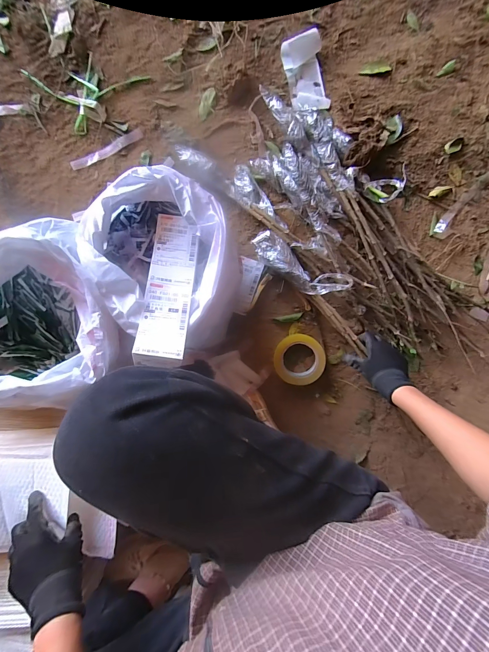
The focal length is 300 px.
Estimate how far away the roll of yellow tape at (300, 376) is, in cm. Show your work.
Edge pixels: (273, 360), (326, 360)
True size ≈ 12.2 cm
Size in the image = 326 - 273 = 53 px
Depth = focal length × true size / size in the image = 300 × 12.2 / 53 = 69.1 cm
